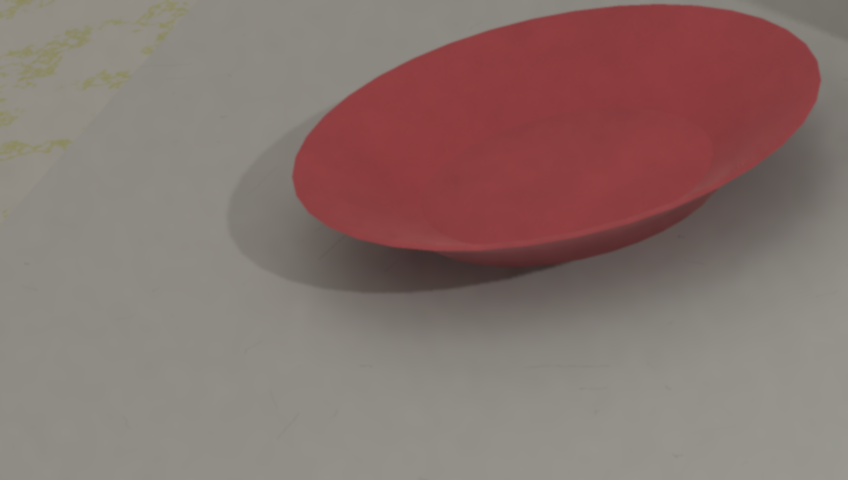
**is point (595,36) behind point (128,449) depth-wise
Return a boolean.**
true

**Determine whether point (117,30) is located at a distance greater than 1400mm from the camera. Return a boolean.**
true

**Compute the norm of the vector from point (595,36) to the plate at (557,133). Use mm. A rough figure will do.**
38mm

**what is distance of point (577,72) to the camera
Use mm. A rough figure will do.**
877mm

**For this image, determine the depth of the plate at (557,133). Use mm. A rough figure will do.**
859mm

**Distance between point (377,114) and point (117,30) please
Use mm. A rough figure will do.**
2443mm

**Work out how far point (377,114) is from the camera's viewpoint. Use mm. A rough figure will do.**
866mm

